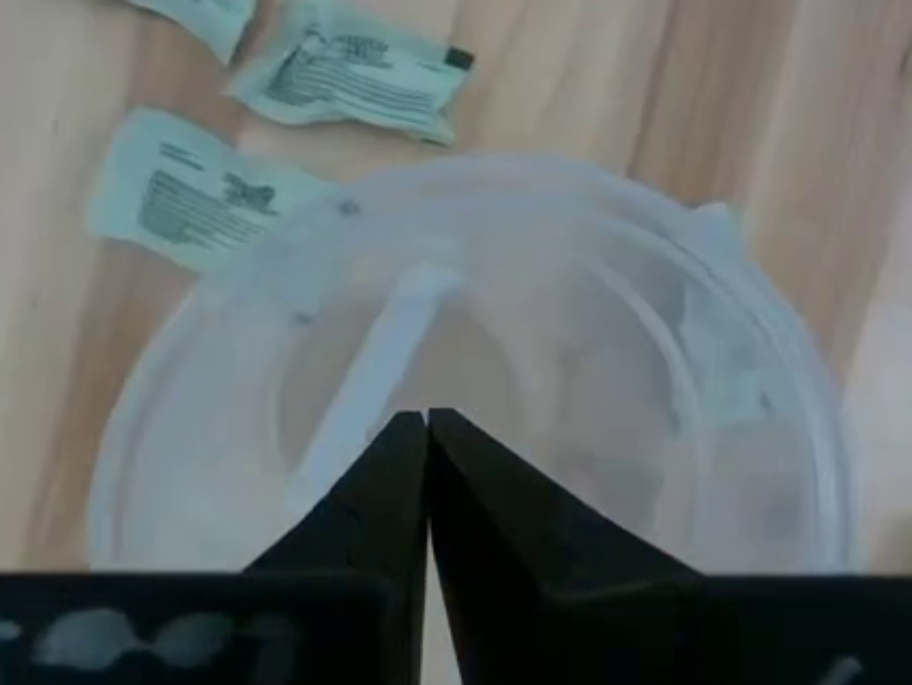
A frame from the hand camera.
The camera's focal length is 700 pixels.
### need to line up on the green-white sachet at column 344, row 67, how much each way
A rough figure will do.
left 1 inch, then up 2 inches

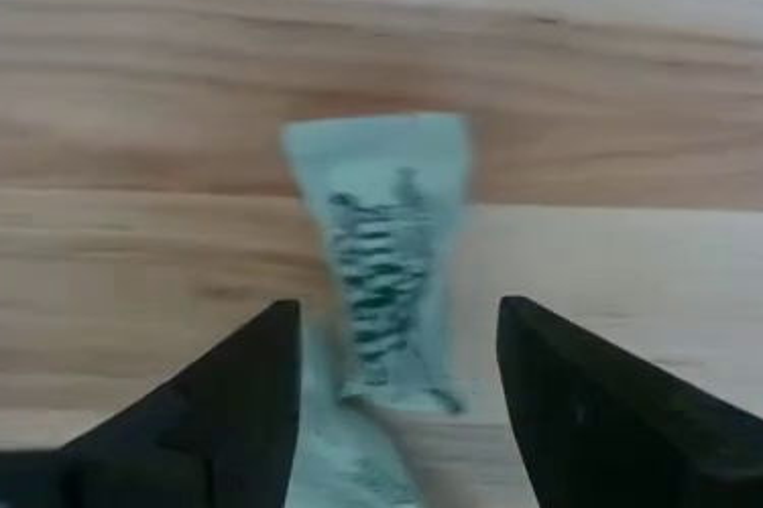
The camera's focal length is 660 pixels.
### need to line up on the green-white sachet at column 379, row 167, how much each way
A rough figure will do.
left 0 inches, then up 1 inch

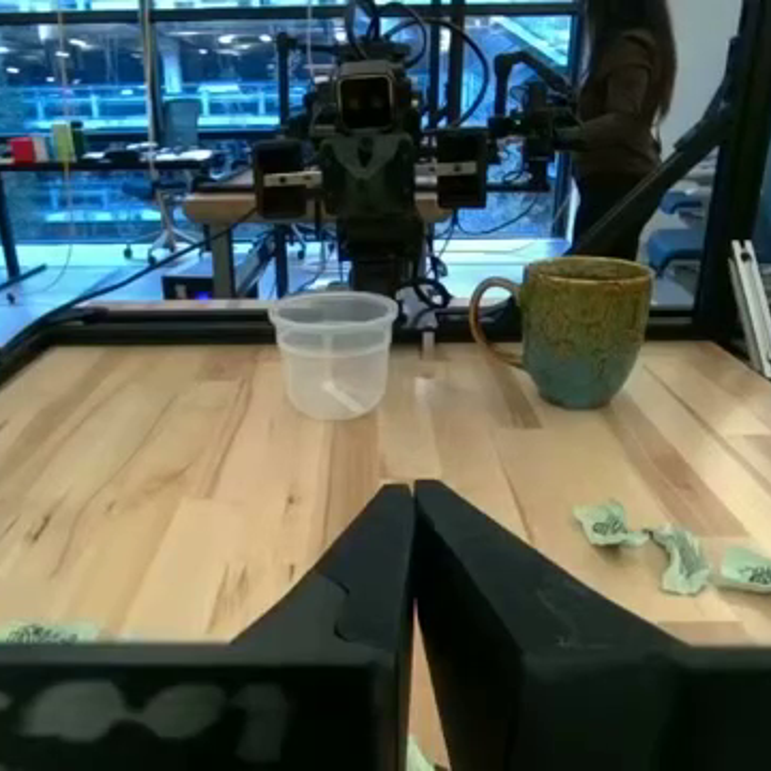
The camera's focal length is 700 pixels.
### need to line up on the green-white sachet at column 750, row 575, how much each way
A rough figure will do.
right 8 inches, then down 6 inches

